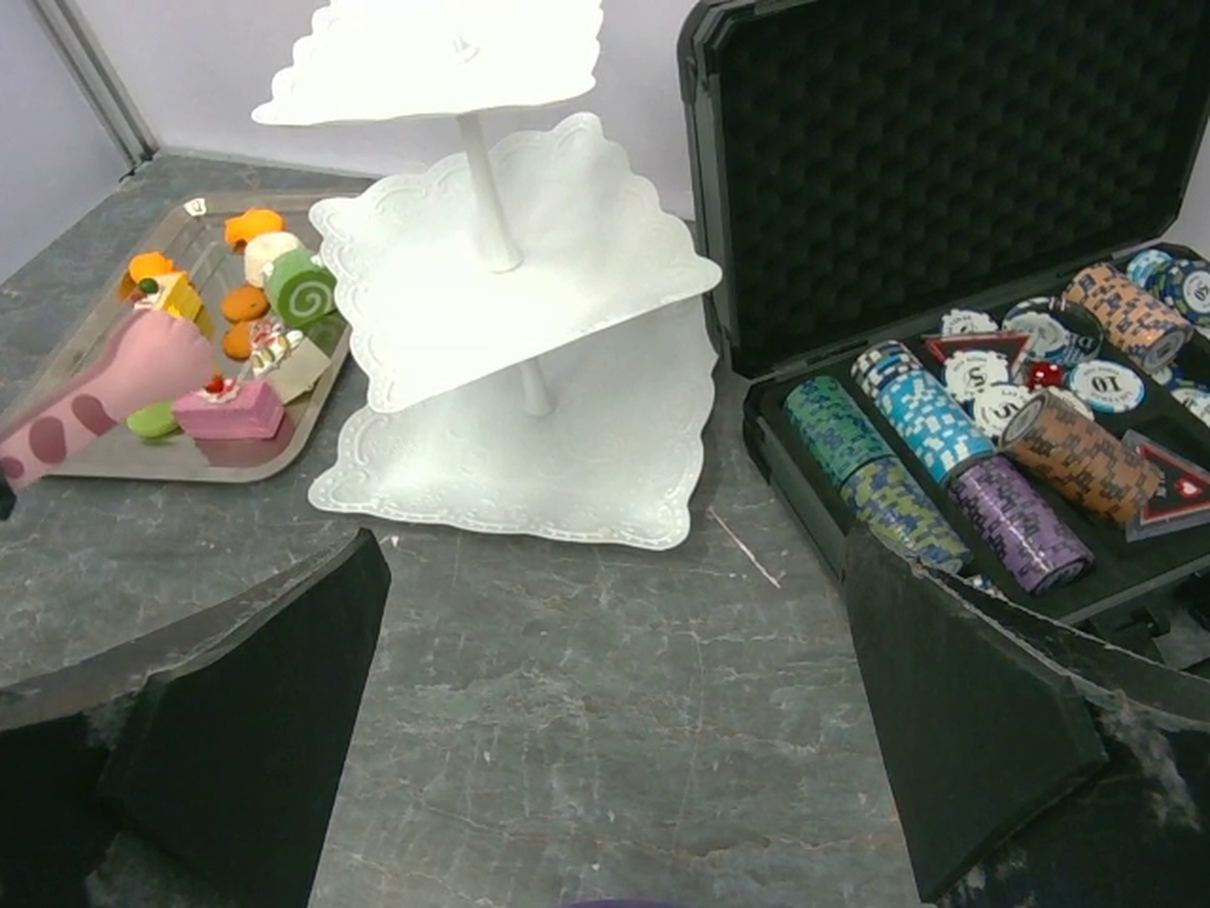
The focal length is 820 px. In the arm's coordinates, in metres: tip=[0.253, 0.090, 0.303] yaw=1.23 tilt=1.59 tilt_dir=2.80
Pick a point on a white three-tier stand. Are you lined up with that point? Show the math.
White three-tier stand: pixel (515, 263)
Going straight down, the gripper lands at: (681, 904)
Offset right in the picture ~ -0.075 m
Offset up in the picture ~ 0.305 m
Picture right, in the arm's axes = (cos(yaw), sin(yaw)) = (cos(1.23), sin(1.23)) = (0.334, 0.942)
Picture up, in the arm's axes = (-sin(yaw), cos(yaw)) = (-0.942, 0.334)
Move = offset right * picture right + offset up * picture up = -0.075 * (0.334, 0.942) + 0.305 * (-0.942, 0.334) = (-0.312, 0.031) m
Goal = tip + move = (0.253, 0.090) + (-0.312, 0.031) = (-0.059, 0.121) m
Distance to move = sqrt((-0.312)**2 + 0.031**2) = 0.314 m
Lined up (within 0.02 m)? 0.314 >= 0.02, so no
